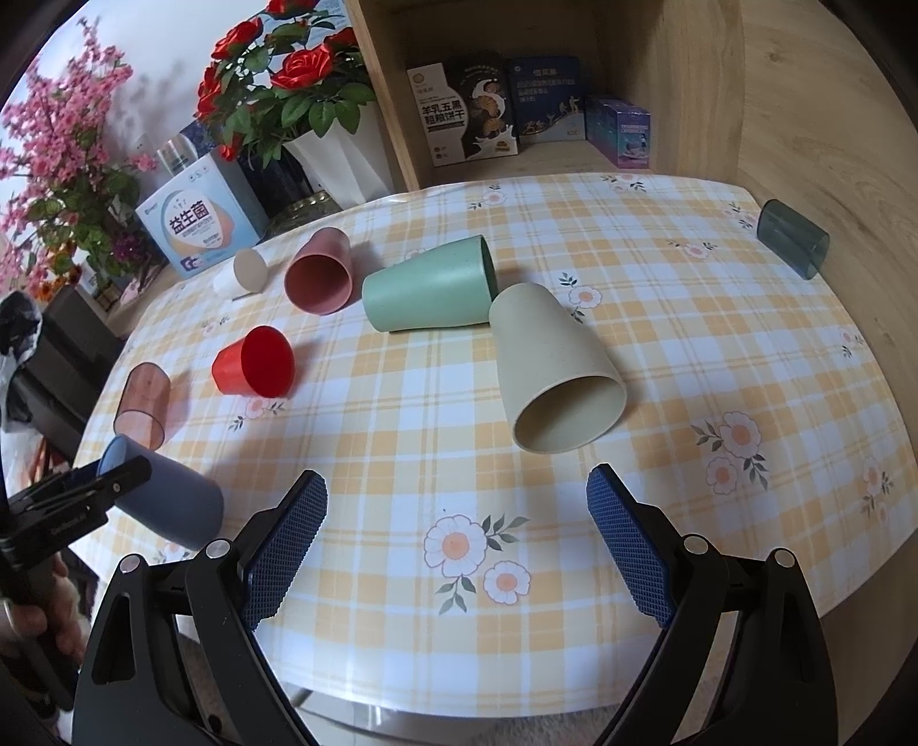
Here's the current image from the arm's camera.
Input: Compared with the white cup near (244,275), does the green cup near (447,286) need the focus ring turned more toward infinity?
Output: No.
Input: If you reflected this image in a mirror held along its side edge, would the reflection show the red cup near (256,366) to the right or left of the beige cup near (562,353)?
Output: Right.
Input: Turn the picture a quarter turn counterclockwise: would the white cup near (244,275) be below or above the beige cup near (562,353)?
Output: Below.
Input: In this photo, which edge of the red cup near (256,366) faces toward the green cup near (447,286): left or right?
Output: Right.
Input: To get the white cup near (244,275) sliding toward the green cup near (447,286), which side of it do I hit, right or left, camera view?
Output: Left.
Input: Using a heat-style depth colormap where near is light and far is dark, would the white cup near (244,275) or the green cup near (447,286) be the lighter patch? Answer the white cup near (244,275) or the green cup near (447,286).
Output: The green cup.
